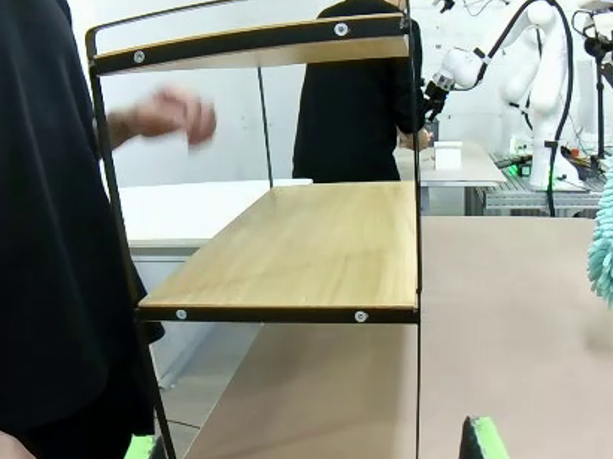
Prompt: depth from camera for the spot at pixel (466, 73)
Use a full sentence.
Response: The depth at the spot at pixel (466, 73) is 1.83 m.

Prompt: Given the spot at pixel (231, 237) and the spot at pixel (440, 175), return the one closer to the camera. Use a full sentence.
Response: Between the spot at pixel (231, 237) and the spot at pixel (440, 175), the one closer to the camera is the spot at pixel (231, 237).

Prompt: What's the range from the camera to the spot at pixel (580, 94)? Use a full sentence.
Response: The distance between the lens and the spot at pixel (580, 94) is 2.60 m.

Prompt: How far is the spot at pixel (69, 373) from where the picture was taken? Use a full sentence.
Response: Measured from the camera, the spot at pixel (69, 373) is 0.53 m away.

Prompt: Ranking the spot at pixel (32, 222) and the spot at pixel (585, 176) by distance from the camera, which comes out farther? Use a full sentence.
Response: Of the spot at pixel (32, 222) and the spot at pixel (585, 176), the one with the larger depth is the spot at pixel (585, 176).

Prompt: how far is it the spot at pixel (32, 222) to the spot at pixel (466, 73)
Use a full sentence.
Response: From the spot at pixel (32, 222) to the spot at pixel (466, 73) it is 1.68 m.

